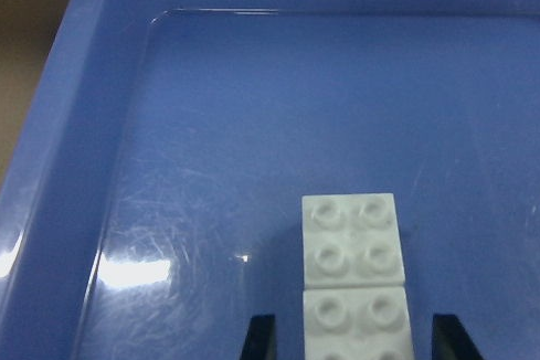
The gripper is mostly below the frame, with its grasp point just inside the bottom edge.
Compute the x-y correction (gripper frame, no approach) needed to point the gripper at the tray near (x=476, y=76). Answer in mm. The gripper should go 61 millimetres right and 89 millimetres up.
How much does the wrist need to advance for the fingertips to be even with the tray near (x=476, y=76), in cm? 8.3 centimetres forward.
